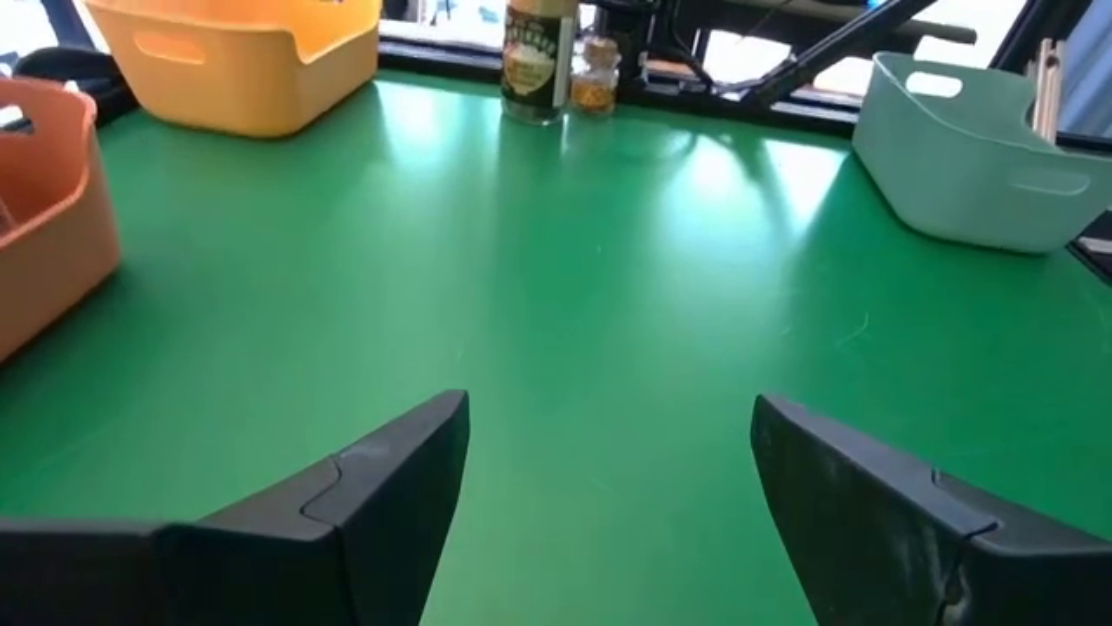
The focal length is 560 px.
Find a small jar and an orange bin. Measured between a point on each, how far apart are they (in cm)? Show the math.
Small jar: at (596, 61), depth ~ 48.4 cm
Orange bin: at (240, 66), depth ~ 36.6 cm
Offset in the image plane ~ 24.8 cm
Depth offset = 48.4 - 36.6 = 11.8 cm
Total distance = sqrt(offset in the image plane**2 + depth offset**2) = sqrt(24.8**2 + 11.8**2) = 27.5 cm
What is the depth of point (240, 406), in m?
0.226
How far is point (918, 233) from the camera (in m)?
0.408
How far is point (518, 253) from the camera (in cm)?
33.1
